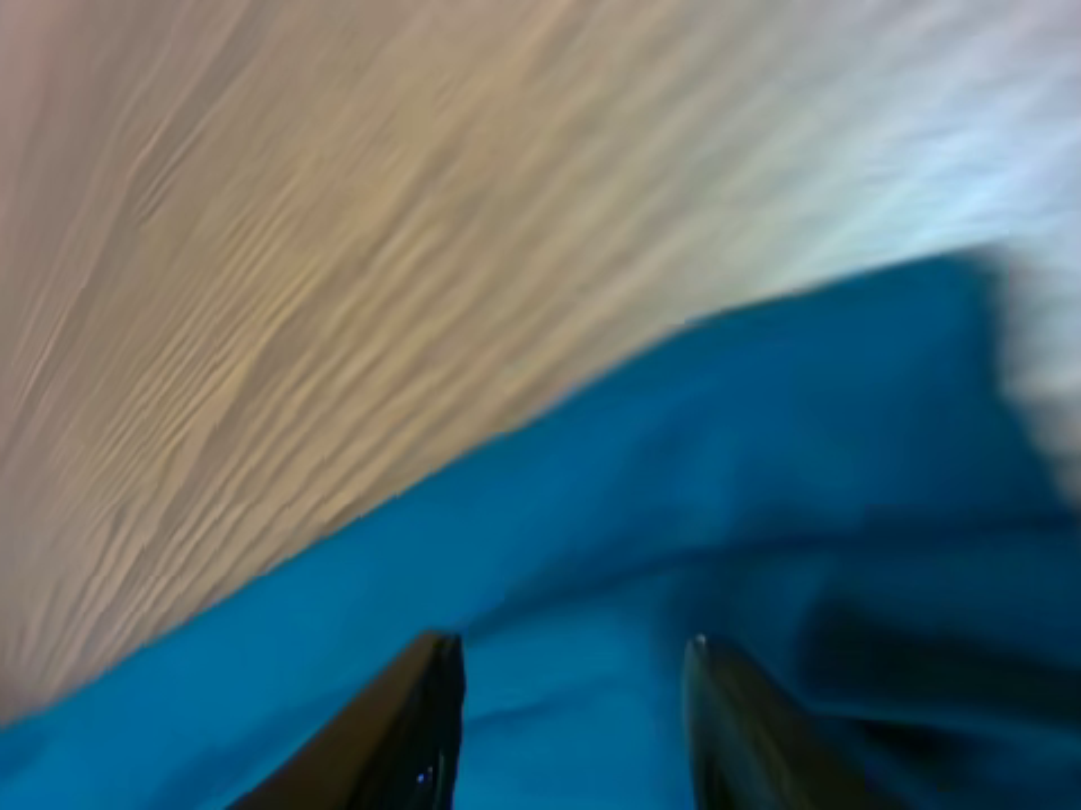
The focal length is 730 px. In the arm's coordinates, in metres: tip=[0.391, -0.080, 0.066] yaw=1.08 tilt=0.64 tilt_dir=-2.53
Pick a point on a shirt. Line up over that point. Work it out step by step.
Shirt: pixel (760, 471)
Where the gripper would land: (764, 520)
Gap right in the image ≈ -0.002 m
Gap up in the image ≈ 0.010 m
Image right, in the arm's axes = (cos(yaw), sin(yaw)) = (cos(1.08), sin(1.08)) = (0.471, 0.882)
Image up, in the arm's axes = (-sin(yaw), cos(yaw)) = (-0.882, 0.471)
Move = gap right · image right + gap up · image up = -0.002 · (0.471, 0.882) + 0.010 · (-0.882, 0.471) = (-0.010, 0.003) m
New position = tip + move = (0.391, -0.080) + (-0.010, 0.003) = (0.381, -0.077) m
Length of the move = √((-0.010)² + 0.003²) = 0.010 m
Lined up to begin with (within 0.02 m)? 0.010 < 0.02, so yes
